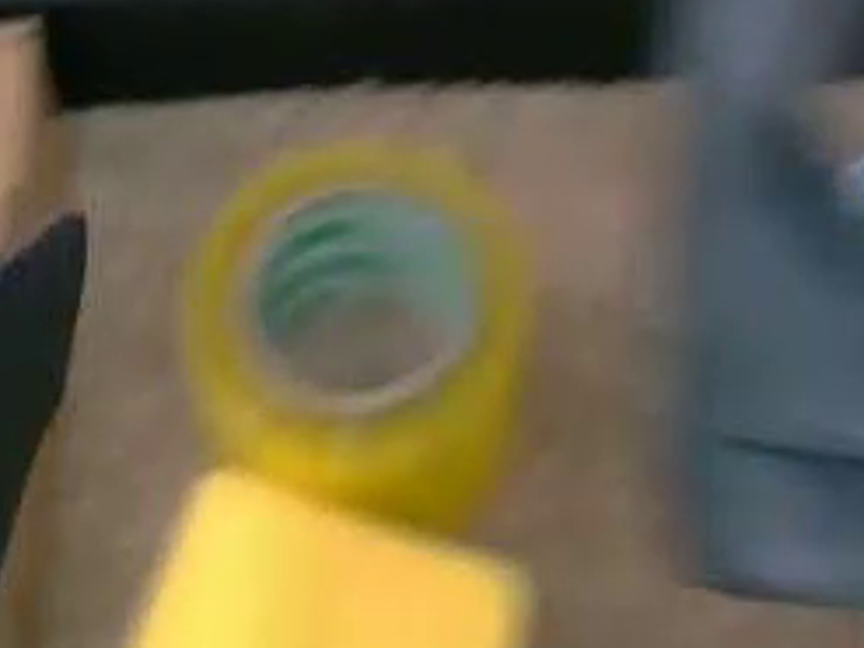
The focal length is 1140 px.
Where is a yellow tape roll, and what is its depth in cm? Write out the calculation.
Pixel: (358, 302)
Opposite edges: (186, 286), (521, 360)
Size in the image = sqrt((521 - 186)^2 + (360 - 286)^2) = 343 px
Real size: about 12.4 cm
Depth = focal length * real size / size in the image = 1140 * 12.4 / 343 = 41.2 cm
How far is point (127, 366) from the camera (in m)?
0.448
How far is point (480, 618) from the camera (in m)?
0.361
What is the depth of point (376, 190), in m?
0.440
